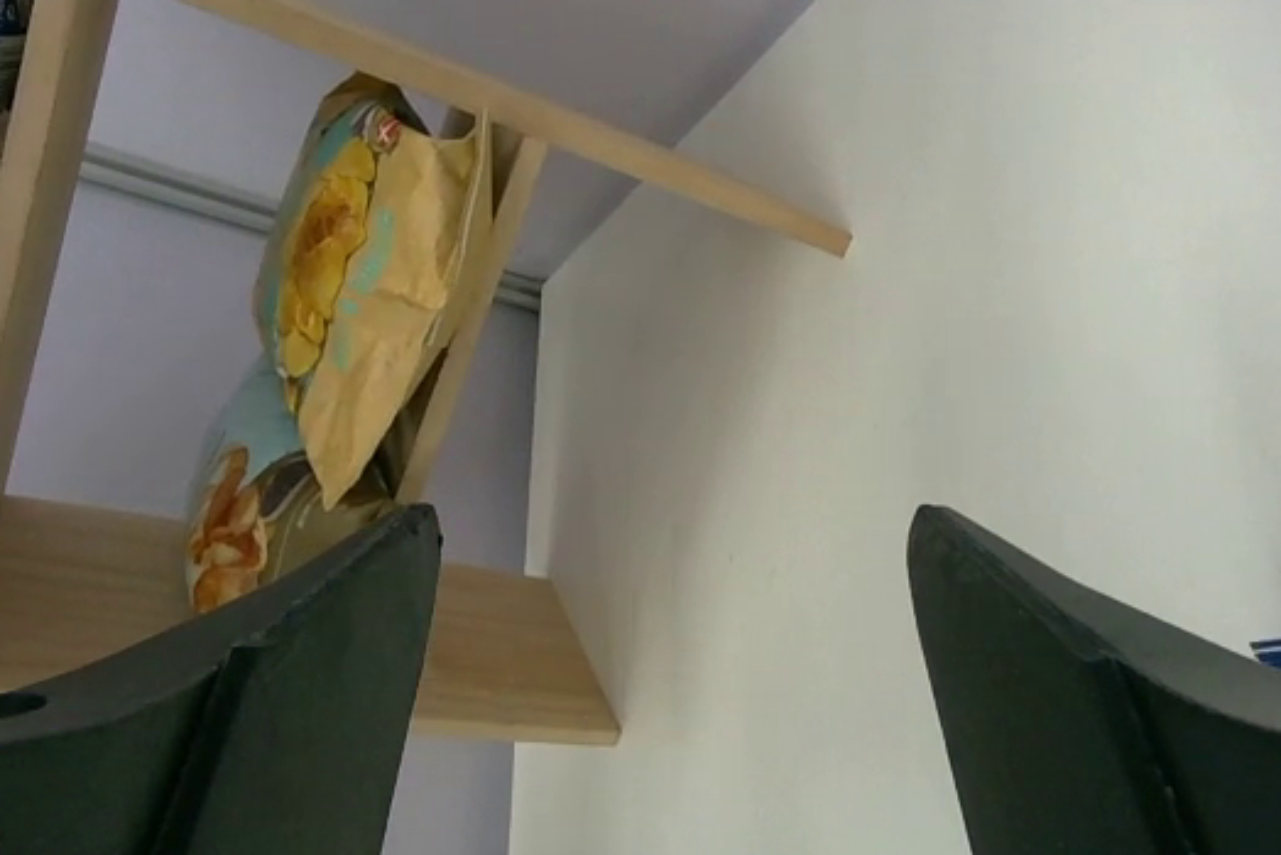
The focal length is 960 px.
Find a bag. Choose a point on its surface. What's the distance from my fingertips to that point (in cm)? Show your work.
Where the fingertips would meet: at (669, 532), depth ≈ 14.9 cm
Bag: at (385, 211), depth ≈ 47.9 cm
Forward = object depth - fingertip depth = 47.9 - 14.9 = 33.0 cm
Right of the fingertips ≈ -14.6 cm
Down from the fingertips ≈ -11.7 cm
Straight-line distance = √(forward² + right² + down²) = √(33.0² + (-14.6)² + (-11.7)²) = 37.9 cm
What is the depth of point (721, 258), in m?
0.720
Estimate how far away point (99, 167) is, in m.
0.842
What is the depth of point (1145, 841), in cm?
7.6
